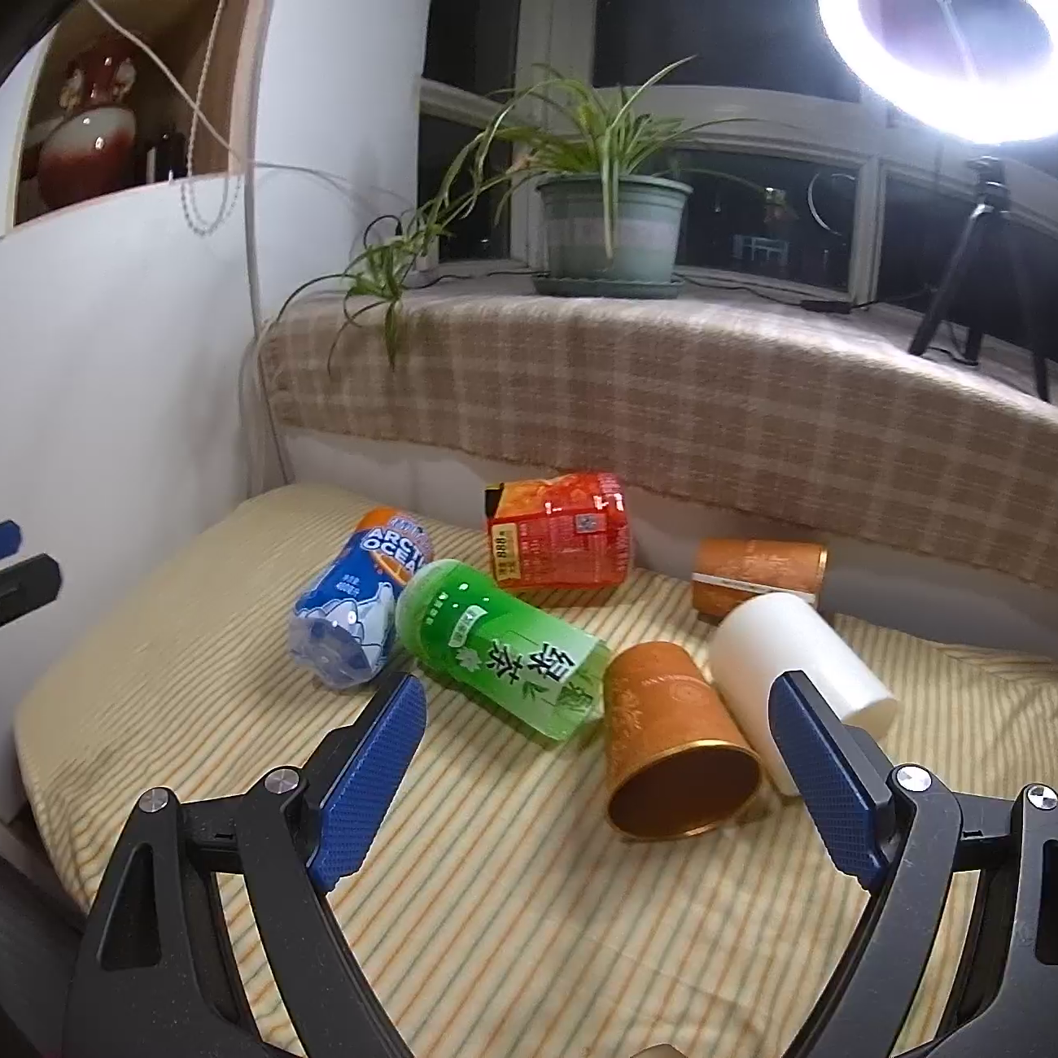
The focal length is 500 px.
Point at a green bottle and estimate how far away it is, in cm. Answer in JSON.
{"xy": [500, 652], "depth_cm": 24.2}
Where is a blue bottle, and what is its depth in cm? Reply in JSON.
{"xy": [354, 603], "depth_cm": 25.7}
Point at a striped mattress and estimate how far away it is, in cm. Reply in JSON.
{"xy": [525, 896], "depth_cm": 18.1}
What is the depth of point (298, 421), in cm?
49.2
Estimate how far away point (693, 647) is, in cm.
32.0
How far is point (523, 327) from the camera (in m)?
0.345
